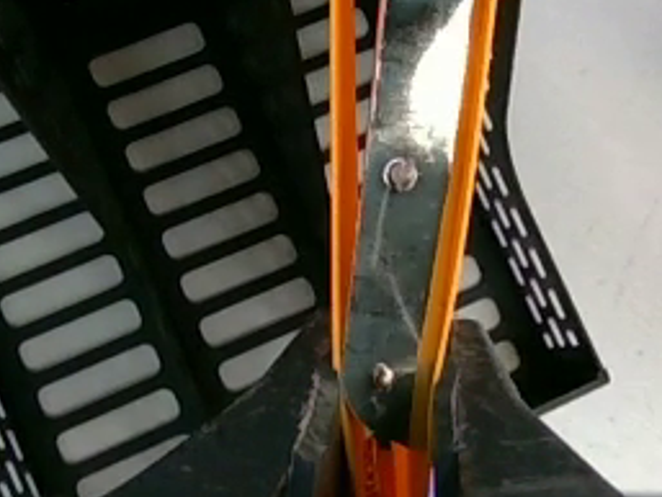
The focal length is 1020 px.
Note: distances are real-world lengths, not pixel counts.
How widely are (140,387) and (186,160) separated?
0.11m

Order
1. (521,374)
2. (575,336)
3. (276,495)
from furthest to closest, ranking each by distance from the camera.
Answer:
1. (521,374)
2. (575,336)
3. (276,495)

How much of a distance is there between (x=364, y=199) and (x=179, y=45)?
426mm

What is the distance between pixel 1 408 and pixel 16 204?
0.10 m

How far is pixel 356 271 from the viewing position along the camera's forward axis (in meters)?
0.12

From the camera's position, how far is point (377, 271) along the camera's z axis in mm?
120

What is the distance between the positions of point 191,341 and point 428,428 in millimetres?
397

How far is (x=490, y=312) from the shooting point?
51.4 centimetres

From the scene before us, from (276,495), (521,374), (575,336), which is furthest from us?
(521,374)

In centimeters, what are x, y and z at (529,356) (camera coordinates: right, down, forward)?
(9.9, 5.4, 49.8)

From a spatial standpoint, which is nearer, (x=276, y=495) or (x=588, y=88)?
(x=276, y=495)

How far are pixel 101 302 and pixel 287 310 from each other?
90 millimetres

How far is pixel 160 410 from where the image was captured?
0.50 metres

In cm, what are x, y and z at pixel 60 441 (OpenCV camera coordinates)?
(-12.7, 9.2, 49.8)

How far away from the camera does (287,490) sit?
0.09 metres

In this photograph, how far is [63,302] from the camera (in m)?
0.51

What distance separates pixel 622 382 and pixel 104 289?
0.877 ft

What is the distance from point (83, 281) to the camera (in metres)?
0.51

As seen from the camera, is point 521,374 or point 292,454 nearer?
point 292,454

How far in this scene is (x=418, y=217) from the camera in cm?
11.9

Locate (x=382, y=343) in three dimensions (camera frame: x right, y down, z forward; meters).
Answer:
(0.006, 0.011, 0.120)

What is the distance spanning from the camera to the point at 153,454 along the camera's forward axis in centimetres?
49.9
